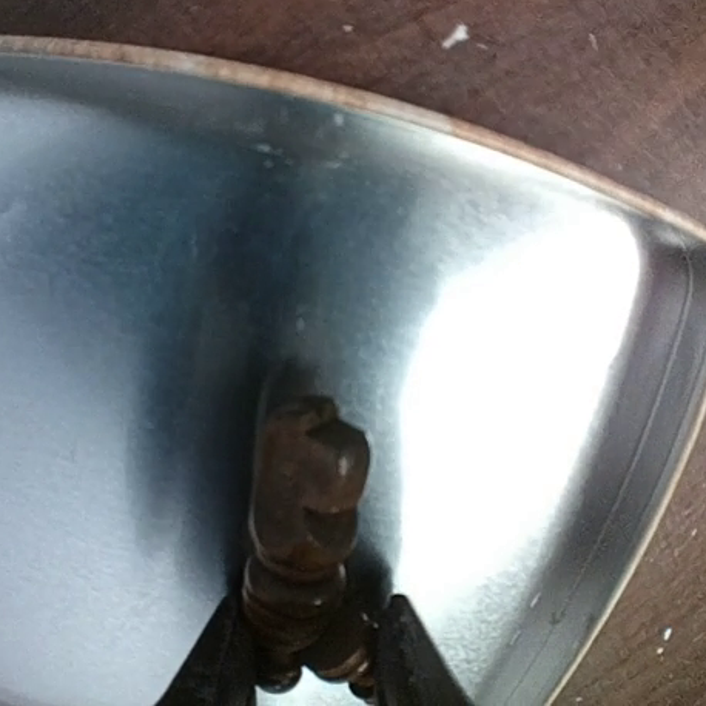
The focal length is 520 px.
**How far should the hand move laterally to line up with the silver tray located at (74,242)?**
Looks like 3.8 cm to the left.

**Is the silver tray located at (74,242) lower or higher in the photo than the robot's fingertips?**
The silver tray located at (74,242) is higher in the photo.

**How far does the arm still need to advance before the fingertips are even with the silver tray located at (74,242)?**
Around 1.1 cm to go.

